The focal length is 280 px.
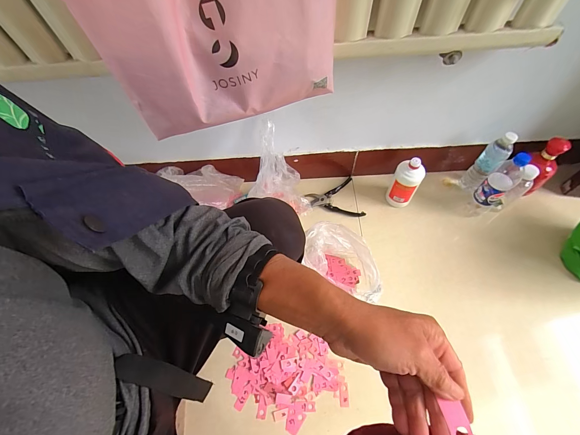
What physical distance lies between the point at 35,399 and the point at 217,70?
0.39m

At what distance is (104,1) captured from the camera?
0.951ft

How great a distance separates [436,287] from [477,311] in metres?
0.11

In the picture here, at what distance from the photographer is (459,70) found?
0.66m

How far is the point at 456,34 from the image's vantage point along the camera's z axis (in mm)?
522

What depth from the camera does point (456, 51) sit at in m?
0.55

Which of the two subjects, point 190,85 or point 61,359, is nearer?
point 61,359

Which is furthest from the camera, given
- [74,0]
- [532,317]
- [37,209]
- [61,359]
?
[532,317]

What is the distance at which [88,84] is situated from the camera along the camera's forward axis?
0.59 m

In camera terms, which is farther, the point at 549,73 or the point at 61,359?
the point at 549,73

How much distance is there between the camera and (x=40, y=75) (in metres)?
0.57

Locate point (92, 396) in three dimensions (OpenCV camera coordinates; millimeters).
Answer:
(-184, 167, 260)

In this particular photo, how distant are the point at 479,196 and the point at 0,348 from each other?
0.98 meters

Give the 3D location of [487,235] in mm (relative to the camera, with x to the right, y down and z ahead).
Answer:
(601, 54, 848)

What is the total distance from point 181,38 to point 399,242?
749 mm

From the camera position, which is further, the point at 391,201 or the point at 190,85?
the point at 391,201

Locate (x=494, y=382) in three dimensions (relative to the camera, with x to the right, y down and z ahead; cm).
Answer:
(48.3, 39.1, 65.9)

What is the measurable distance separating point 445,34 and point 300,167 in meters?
0.53

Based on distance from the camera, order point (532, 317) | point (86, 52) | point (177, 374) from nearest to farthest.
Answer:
point (177, 374)
point (86, 52)
point (532, 317)

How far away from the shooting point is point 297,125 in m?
0.79

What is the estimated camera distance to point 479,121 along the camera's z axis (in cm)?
75.7

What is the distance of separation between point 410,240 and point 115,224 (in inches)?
32.23

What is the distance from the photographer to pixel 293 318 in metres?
0.28
